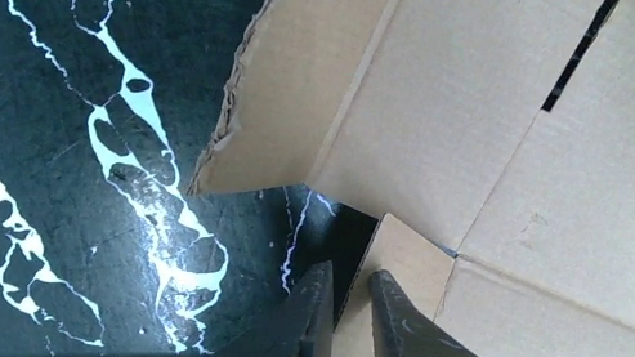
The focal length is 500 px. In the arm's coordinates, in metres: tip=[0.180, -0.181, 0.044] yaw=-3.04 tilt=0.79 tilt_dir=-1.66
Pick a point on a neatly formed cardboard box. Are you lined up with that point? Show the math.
Neatly formed cardboard box: pixel (602, 223)
Where the gripper would land if lowered vertically: (338, 254)
Gap right in the image ≈ 0.099 m
Gap up in the image ≈ 0.012 m
Image right, in the arm's axes = (cos(yaw), sin(yaw)) = (cos(-3.04), sin(-3.04)) = (-0.995, -0.101)
Image up, in the arm's axes = (-sin(yaw), cos(yaw)) = (0.101, -0.995)
Move = gap right × image right + gap up × image up = 0.099 × (-0.995, -0.101) + 0.012 × (0.101, -0.995) = (-0.097, -0.022) m
New position = tip + move = (0.180, -0.181) + (-0.097, -0.022) = (0.083, -0.203) m
Distance to move = √((-0.097)² + (-0.022)²) = 0.099 m
Lined up (within 0.02 m)? 0.099 ≥ 0.02, so no
